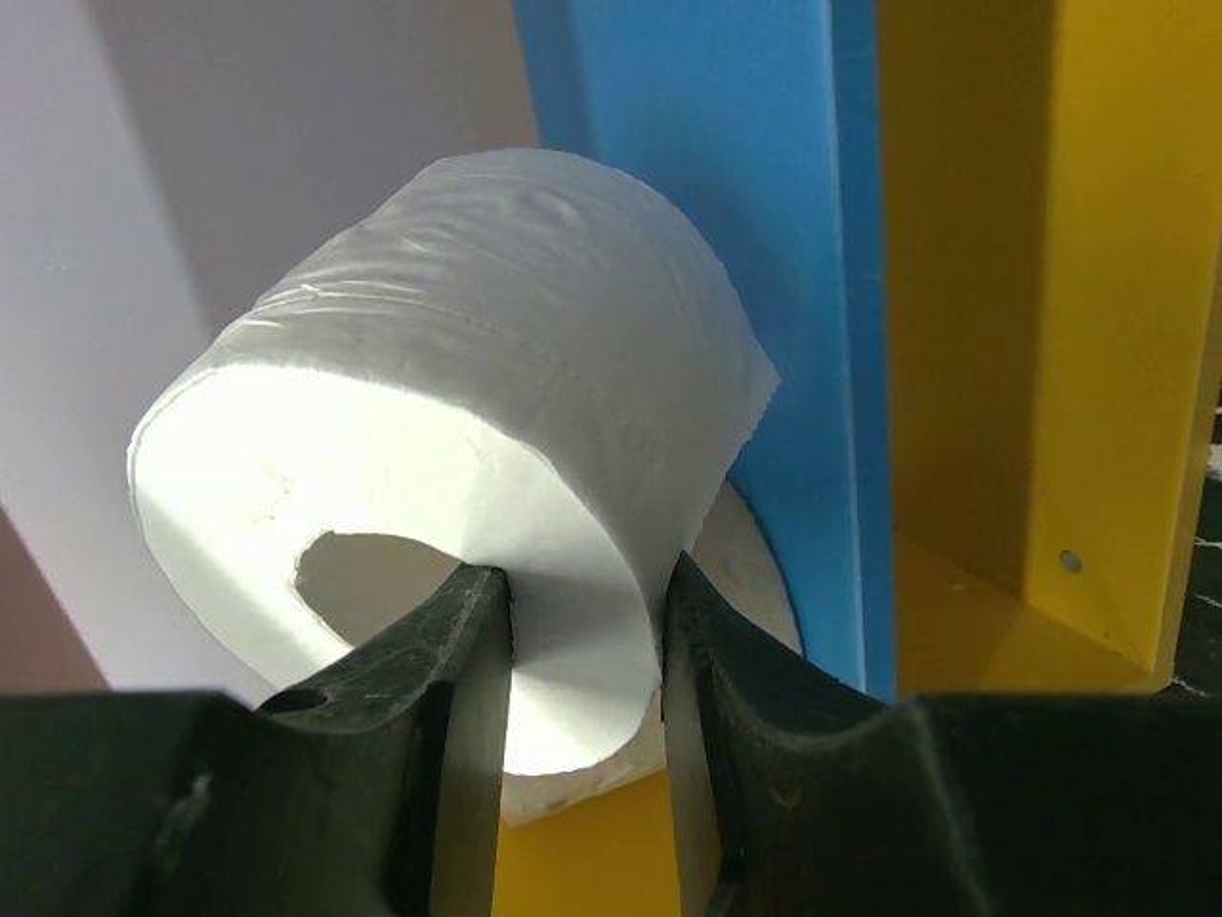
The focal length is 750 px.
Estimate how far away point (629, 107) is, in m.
0.24
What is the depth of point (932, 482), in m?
0.36
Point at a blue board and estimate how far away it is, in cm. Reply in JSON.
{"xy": [736, 104], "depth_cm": 18.5}
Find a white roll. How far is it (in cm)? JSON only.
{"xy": [516, 377], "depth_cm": 11.0}
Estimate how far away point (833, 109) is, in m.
0.16
